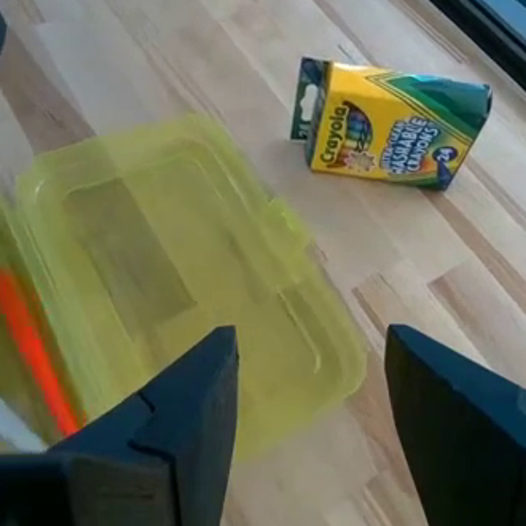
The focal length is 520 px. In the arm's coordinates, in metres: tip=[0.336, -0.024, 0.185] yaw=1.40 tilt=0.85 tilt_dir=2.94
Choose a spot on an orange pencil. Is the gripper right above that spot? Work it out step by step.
Orange pencil: pixel (8, 295)
Spot straight below the gripper: (280, 460)
Offset right in the picture ≈ -0.162 m
Offset up in the picture ≈ 0.091 m
Picture right, in the arm's axes = (cos(yaw), sin(yaw)) = (cos(1.40), sin(1.40)) = (0.170, 0.985)
Picture up, in the arm's axes = (-sin(yaw), cos(yaw)) = (-0.985, 0.170)
Move = offset right × picture right + offset up × picture up = -0.162 × (0.170, 0.985) + 0.091 × (-0.985, 0.170) = (-0.117, -0.144) m
New position = tip + move = (0.336, -0.024) + (-0.117, -0.144) = (0.219, -0.168) m
Length of the move = √((-0.117)² + (-0.144)²) = 0.186 m
Lined up (within 0.02 m)? 0.186 ≥ 0.02, so no
